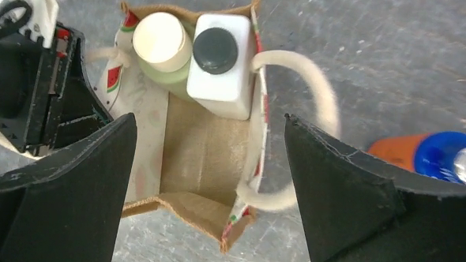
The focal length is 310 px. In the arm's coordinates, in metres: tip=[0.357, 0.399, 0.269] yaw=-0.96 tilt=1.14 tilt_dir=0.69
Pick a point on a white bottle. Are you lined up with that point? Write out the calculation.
White bottle: at (221, 78)
Spot straight below the gripper: (241, 150)
Error right in the image ≈ -0.005 m
Error up in the image ≈ 0.049 m
Image right, in the arm's axes = (cos(yaw), sin(yaw)) = (cos(-0.96), sin(-0.96)) = (0.574, -0.819)
Image up, in the arm's axes = (-sin(yaw), cos(yaw)) = (0.819, 0.574)
Move = error right × image right + error up × image up = -0.005 × (0.574, -0.819) + 0.049 × (0.819, 0.574) = (0.037, 0.032) m
Target = tip + move = (0.357, 0.399) + (0.037, 0.032) = (0.394, 0.431) m
Distance to move = √(0.037² + 0.032²) = 0.049 m
Lined up (within 0.02 m)? 0.049 ≥ 0.02, so no
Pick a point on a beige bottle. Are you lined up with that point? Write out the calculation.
Beige bottle: at (161, 41)
Spot straight below the gripper: (241, 150)
Error right in the image ≈ -0.059 m
Error up in the image ≈ 0.087 m
Image right, in the arm's axes = (cos(yaw), sin(yaw)) = (cos(-0.96), sin(-0.96)) = (0.574, -0.819)
Image up, in the arm's axes = (-sin(yaw), cos(yaw)) = (0.819, 0.574)
Move = error right × image right + error up × image up = -0.059 × (0.574, -0.819) + 0.087 × (0.819, 0.574) = (0.037, 0.098) m
Target = tip + move = (0.357, 0.399) + (0.037, 0.098) = (0.394, 0.497) m
Distance to move = √(0.037² + 0.098²) = 0.105 m
Lined up (within 0.02 m)? 0.105 ≥ 0.02, so no
